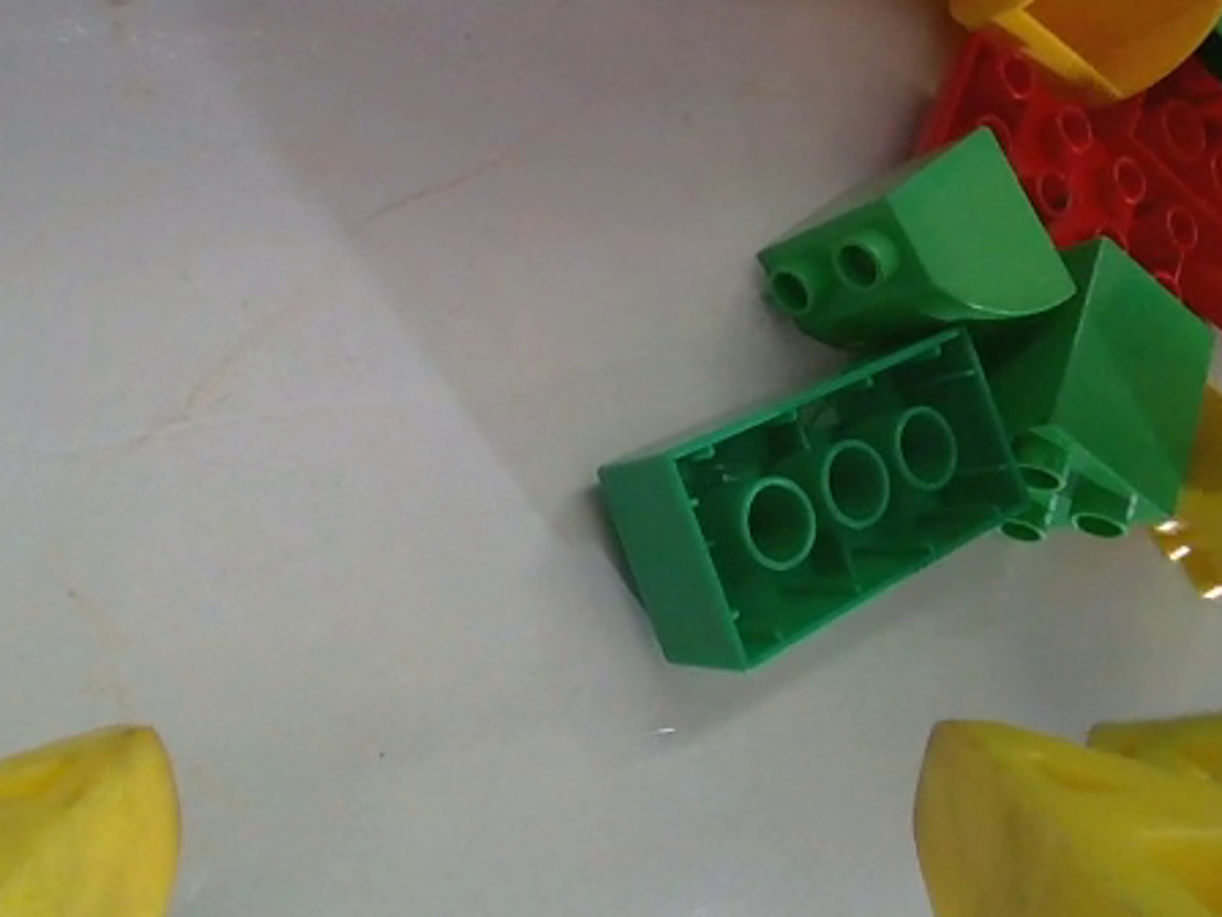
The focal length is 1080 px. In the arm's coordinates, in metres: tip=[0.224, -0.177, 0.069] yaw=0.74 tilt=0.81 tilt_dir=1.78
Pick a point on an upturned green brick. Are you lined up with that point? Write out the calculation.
Upturned green brick: pixel (814, 519)
Going straight down, the gripper lands at: (349, 732)
Gap right in the image ≈ 0.060 m
Gap up in the image ≈ 0.028 m
Image right, in the arm's axes = (cos(yaw), sin(yaw)) = (cos(0.74), sin(0.74)) = (0.738, 0.674)
Image up, in the arm's axes = (-sin(yaw), cos(yaw)) = (-0.674, 0.738)
Move = gap right · image right + gap up · image up = 0.060 · (0.738, 0.674) + 0.028 · (-0.674, 0.738) = (0.025, 0.061) m
New position = tip + move = (0.224, -0.177) + (0.025, 0.061) = (0.249, -0.116) m
Length of the move = √(0.025² + 0.061²) = 0.066 m
Lined up (within 0.02 m)? 0.066 ≥ 0.02, so no
